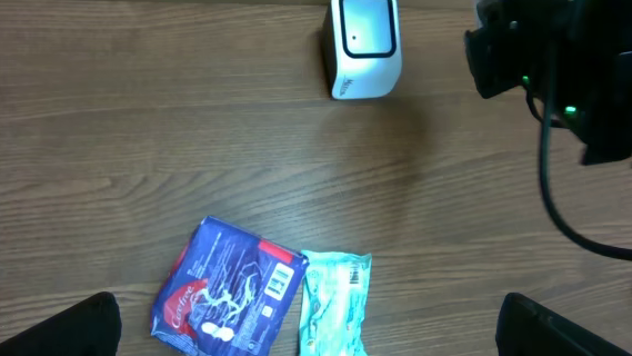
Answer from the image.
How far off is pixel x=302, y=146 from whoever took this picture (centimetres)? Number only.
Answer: 47.1
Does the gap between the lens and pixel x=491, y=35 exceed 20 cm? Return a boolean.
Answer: true
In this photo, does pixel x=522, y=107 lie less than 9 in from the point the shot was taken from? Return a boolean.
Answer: false
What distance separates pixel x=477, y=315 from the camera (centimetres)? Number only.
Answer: 44.9
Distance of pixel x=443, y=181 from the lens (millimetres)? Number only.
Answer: 500
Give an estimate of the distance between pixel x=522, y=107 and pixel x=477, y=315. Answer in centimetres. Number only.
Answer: 33.0
